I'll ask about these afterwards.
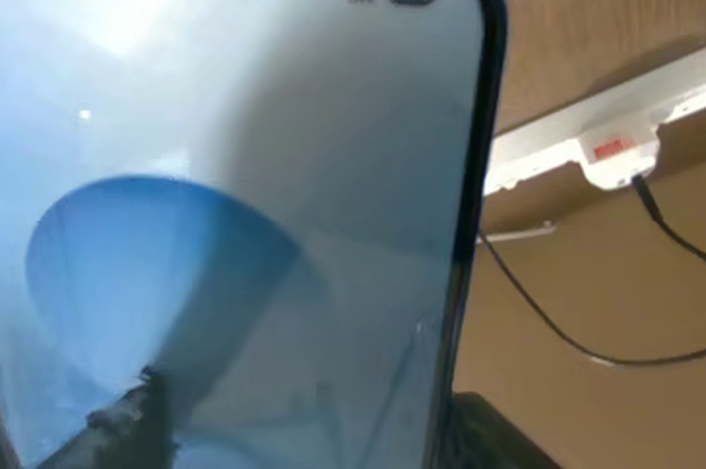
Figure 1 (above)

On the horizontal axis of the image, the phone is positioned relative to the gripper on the left.
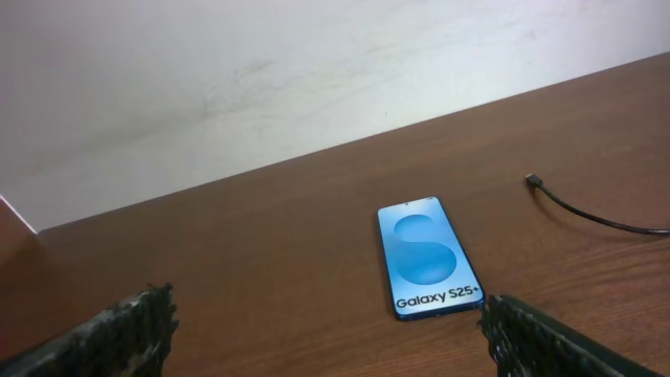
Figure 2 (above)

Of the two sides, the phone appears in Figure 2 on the right.
